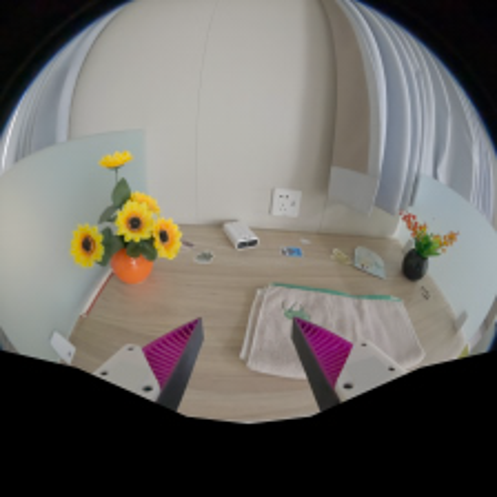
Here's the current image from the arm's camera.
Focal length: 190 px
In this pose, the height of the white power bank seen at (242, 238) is 2.9 centimeters.
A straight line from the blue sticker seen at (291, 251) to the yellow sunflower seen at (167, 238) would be 34.3 centimeters long.
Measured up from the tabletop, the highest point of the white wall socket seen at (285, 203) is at 13.2 centimeters.
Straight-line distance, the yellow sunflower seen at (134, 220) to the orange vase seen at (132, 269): 12.0 centimeters.
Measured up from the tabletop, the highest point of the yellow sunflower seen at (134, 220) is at 18.9 centimeters.
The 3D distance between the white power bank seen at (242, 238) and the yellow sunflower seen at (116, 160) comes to 36.7 centimeters.
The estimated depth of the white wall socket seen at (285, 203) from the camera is 58.5 centimeters.
